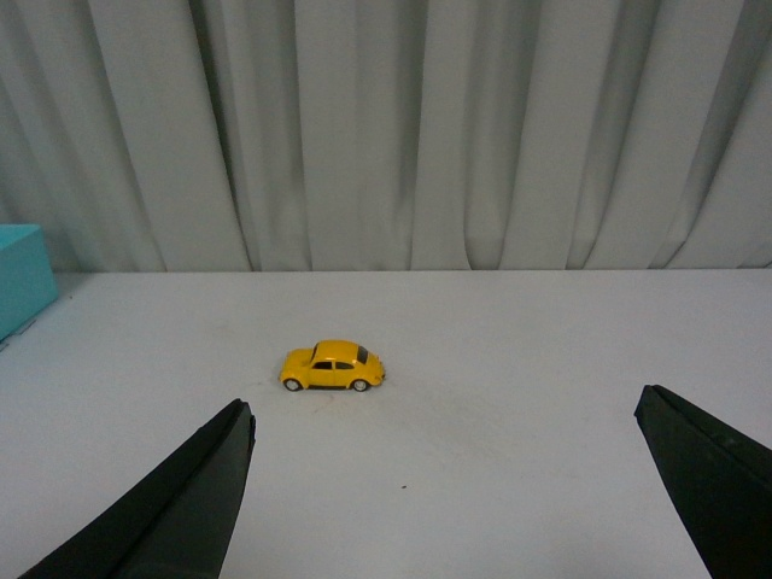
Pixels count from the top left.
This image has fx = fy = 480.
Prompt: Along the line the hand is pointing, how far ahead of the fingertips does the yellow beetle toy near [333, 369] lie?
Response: 28.5cm

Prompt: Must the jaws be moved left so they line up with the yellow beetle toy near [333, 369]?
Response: yes

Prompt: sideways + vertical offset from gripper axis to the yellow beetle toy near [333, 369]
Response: 5.9cm to the left / 22.1cm down

